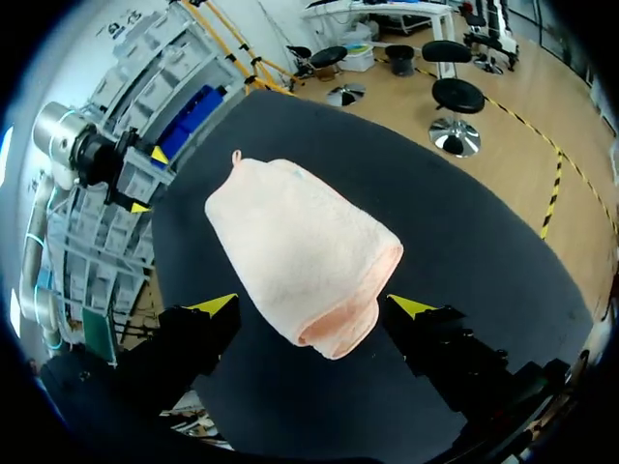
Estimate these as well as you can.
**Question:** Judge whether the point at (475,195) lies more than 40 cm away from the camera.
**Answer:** No

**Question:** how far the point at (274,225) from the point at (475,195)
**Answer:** 31.1 cm

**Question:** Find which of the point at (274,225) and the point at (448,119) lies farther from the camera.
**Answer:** The point at (448,119)

